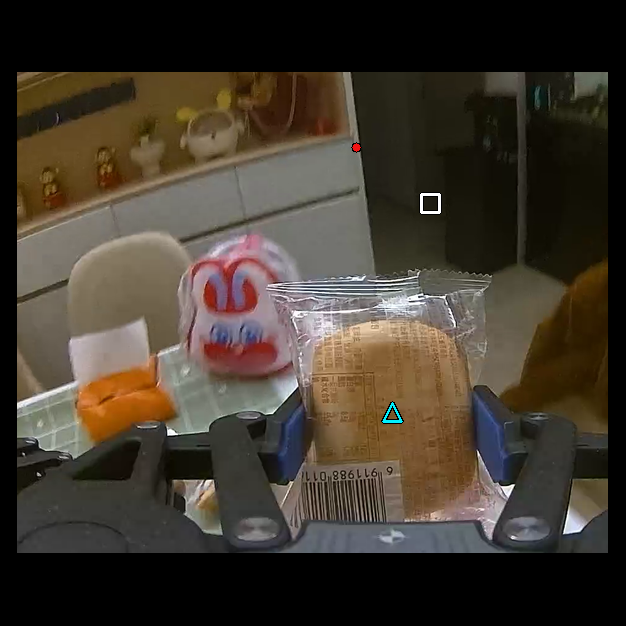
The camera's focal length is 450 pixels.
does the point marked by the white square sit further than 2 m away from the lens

Yes.

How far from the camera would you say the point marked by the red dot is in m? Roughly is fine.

1.5

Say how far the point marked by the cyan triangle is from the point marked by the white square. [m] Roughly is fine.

3.1

